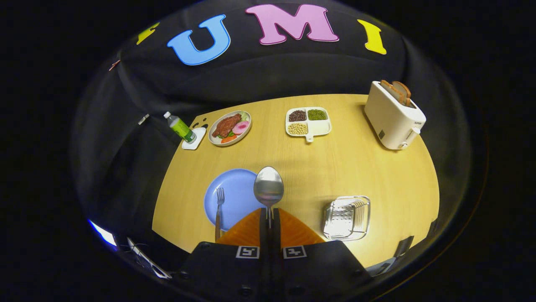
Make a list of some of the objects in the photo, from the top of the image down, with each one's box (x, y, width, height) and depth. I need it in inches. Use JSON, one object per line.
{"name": "white divided tray", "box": [285, 107, 47, 36], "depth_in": 17.2}
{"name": "plate of food", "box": [209, 111, 43, 35], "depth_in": 21.8}
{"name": "green bottle", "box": [164, 112, 32, 31], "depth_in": 19.1}
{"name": "white coaster", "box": [181, 127, 25, 23], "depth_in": 24.7}
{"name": "blue plate", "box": [204, 169, 60, 62], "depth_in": 14.5}
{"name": "metal fork", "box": [215, 187, 9, 53], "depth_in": 15.4}
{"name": "metal wire basket", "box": [323, 195, 48, 46], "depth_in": 10.2}

